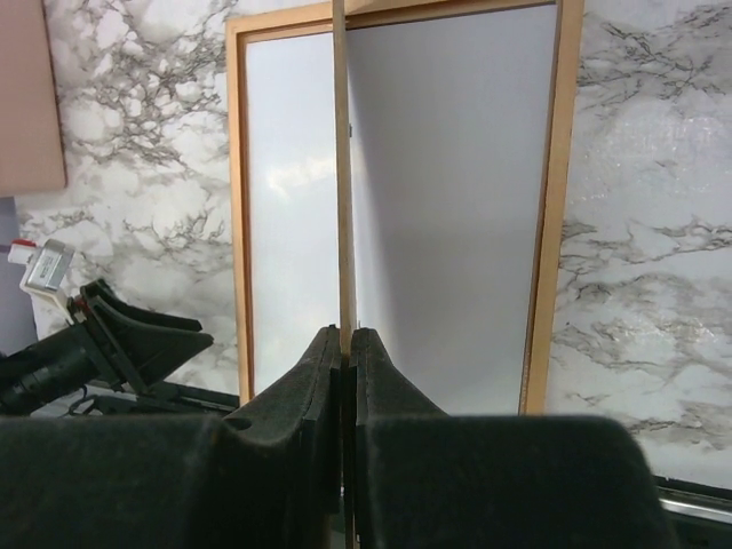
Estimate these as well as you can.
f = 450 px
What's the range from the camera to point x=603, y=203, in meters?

0.356m

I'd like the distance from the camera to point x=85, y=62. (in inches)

22.5in

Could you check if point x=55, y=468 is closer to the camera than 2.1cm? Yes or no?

No

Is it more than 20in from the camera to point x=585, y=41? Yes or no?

No

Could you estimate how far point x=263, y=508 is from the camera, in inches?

1.8in

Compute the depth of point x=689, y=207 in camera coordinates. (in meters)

0.333m

